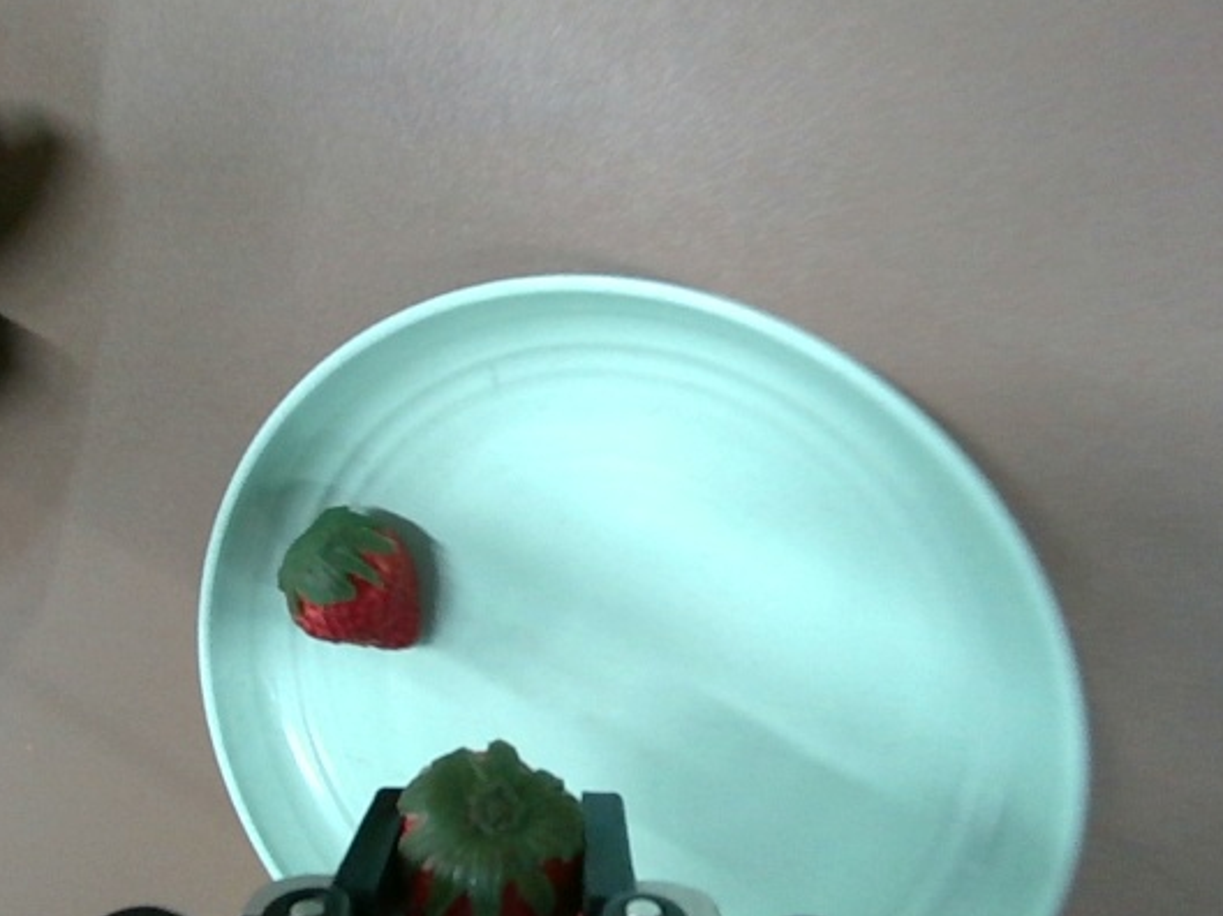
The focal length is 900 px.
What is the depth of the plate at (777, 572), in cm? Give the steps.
True span: about 18.6 cm
Edges: (217, 527), (1079, 705)
Span in the image = sqrt((1079 - 217)^2 + (705 - 527)^2) = 880 px
Depth = focal length * true span / span in the image = 900 * 18.6 / 880 = 19.0 cm
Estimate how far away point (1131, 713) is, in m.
0.182
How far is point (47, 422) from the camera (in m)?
0.259
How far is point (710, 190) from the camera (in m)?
0.183
